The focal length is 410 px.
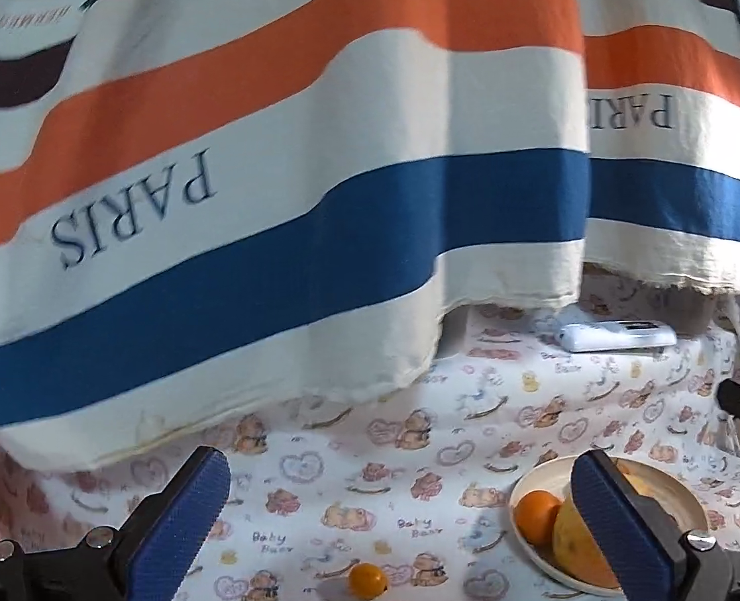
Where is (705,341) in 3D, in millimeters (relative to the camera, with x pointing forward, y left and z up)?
(372, -408, -42)

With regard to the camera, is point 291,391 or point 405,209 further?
point 291,391

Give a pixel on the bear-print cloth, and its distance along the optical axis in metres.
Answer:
[400,487], 0.338 metres

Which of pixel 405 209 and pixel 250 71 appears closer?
pixel 405 209

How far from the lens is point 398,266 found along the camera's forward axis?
0.657 feet

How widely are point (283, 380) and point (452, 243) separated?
5.64 inches

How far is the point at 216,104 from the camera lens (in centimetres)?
23.0

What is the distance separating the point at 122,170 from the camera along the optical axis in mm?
226

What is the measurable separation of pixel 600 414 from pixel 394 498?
226mm

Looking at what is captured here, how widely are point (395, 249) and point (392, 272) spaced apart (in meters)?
0.012

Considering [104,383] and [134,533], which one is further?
[104,383]

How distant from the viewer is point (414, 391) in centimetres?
31.2

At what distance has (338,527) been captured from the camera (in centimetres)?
32.0

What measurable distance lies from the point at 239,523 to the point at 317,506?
7.4 cm

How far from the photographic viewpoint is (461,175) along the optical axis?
259 mm

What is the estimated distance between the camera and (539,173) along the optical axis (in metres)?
0.244

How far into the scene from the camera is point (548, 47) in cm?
22.3

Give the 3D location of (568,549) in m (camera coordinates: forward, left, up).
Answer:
(0.212, -0.133, -0.167)
